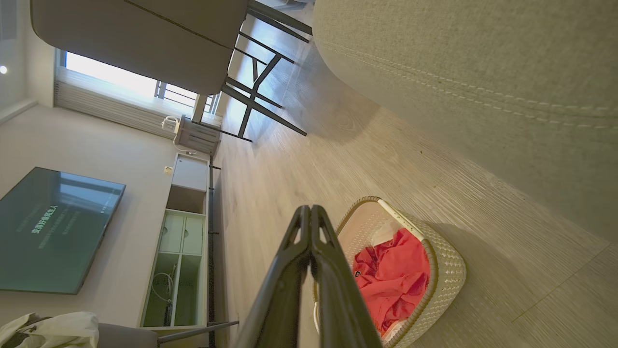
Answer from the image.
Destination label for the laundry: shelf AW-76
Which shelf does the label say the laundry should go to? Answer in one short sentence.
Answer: The laundry should go to shelf AW-76.
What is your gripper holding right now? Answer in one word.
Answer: Nothing
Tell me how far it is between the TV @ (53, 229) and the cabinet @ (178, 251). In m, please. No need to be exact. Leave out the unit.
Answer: 0.9
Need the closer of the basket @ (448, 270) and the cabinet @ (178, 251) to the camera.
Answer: basket
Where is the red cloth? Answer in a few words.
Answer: In the woven basket
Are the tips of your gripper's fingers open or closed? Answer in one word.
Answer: Closed
